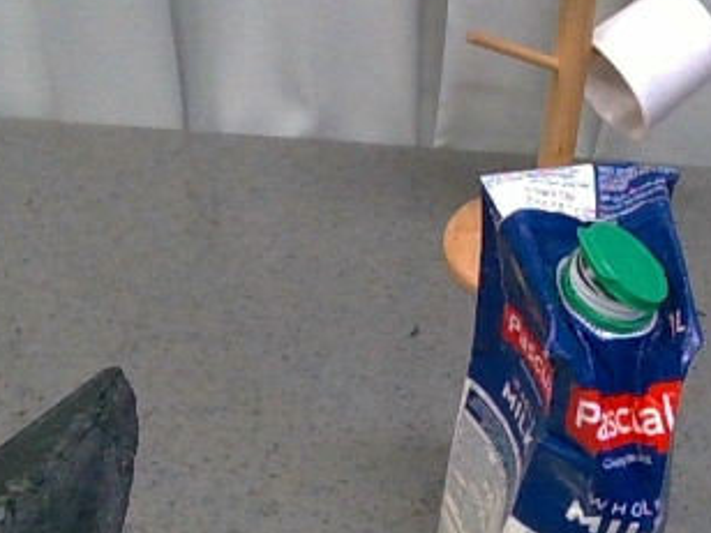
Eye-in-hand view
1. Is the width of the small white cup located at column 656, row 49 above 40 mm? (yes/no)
yes
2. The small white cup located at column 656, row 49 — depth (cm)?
51.5 cm
